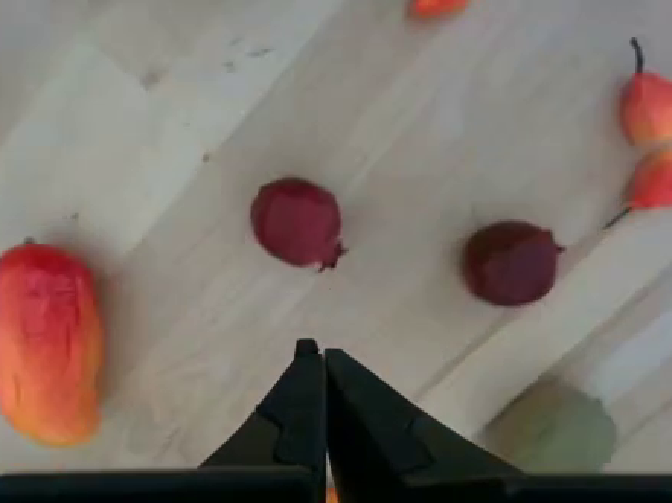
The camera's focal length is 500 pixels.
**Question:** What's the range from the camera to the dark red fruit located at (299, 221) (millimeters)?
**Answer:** 244mm.

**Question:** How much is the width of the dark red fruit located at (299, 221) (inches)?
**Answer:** 1.8in.

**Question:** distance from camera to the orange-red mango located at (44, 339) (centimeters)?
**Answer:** 25.9cm.

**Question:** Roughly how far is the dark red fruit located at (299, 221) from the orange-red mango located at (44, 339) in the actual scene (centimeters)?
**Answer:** 14.7cm.

